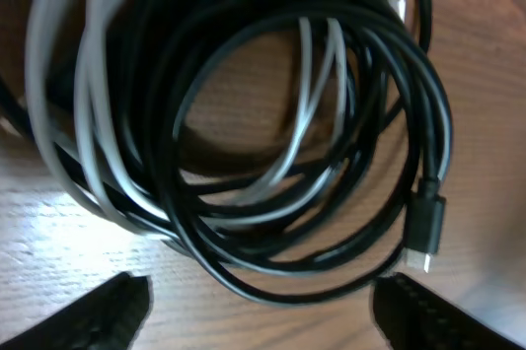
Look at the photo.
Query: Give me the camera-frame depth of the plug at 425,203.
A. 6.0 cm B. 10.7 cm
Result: B.
